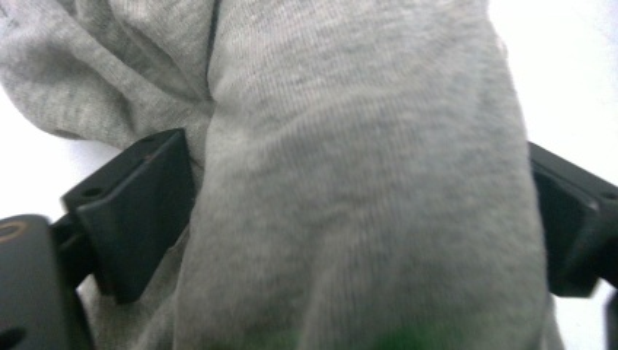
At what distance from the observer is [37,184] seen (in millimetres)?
107

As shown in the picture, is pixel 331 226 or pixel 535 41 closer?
pixel 331 226

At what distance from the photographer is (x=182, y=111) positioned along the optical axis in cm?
7.8

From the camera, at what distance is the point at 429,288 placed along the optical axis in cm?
4.4

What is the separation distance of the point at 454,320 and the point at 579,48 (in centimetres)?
16.7

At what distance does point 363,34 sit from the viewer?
0.05 metres

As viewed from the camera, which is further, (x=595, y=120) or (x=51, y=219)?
(x=595, y=120)

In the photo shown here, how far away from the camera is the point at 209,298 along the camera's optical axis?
5.1 cm

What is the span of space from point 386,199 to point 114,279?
58mm

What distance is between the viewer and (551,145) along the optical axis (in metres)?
0.14

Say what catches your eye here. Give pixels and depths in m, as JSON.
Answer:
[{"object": "grey garment", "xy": [349, 146], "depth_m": 0.046}]

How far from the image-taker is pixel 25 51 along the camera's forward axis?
68mm

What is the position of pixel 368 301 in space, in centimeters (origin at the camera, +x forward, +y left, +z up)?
(4.3, -0.8, -1.7)

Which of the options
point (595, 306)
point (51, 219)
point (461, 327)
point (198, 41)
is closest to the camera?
point (461, 327)

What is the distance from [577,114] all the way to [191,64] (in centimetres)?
16.6

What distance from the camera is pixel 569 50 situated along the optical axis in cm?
14.5

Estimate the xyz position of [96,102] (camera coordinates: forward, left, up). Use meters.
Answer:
(0.079, 0.053, 0.018)
